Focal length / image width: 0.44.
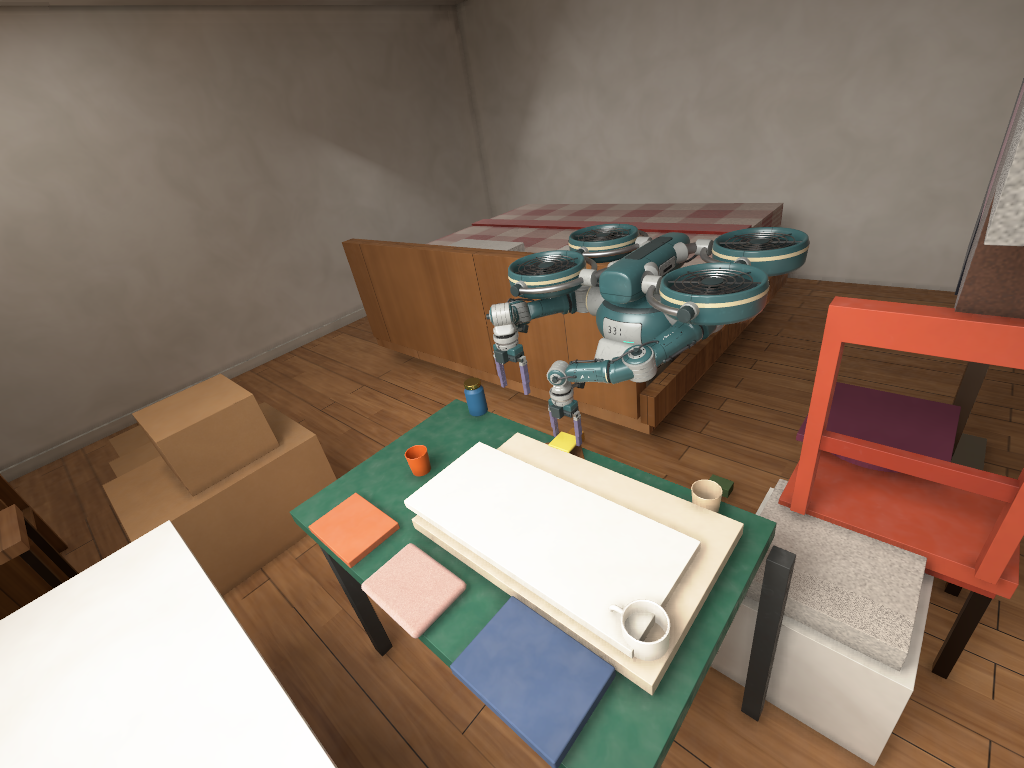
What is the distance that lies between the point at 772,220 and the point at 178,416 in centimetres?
374.6

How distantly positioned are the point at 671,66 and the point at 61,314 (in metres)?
5.105

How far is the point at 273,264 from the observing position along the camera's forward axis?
4.337m

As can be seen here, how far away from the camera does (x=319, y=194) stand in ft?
14.741

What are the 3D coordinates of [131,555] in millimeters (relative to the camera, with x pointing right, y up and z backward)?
(-1068, -481, -1325)

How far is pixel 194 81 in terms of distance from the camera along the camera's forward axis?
3.608 meters

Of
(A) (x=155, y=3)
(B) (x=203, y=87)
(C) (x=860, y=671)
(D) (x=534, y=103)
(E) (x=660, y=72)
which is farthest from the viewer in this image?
(D) (x=534, y=103)

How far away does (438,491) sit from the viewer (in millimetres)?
1309

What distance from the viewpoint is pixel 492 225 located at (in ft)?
14.104

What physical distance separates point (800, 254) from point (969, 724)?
1.420 meters

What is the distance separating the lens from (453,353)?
3285mm

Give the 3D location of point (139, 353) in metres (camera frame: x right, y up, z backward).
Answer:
(-2.962, 0.243, -3.755)

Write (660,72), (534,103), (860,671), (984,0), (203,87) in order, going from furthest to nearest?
(534,103) → (660,72) → (203,87) → (984,0) → (860,671)

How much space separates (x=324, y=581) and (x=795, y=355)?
307.7 cm

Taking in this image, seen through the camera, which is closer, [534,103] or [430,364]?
[430,364]

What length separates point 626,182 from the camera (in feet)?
15.609

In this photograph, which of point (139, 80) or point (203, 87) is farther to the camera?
point (203, 87)

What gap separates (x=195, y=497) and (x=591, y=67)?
472.1 cm

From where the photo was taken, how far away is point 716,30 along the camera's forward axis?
12.081ft

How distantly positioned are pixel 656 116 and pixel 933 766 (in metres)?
4.575

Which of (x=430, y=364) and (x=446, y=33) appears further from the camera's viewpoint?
(x=446, y=33)

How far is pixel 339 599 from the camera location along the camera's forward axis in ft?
6.718

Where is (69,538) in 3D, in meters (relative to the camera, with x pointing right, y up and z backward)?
(-2.530, -0.883, -2.700)
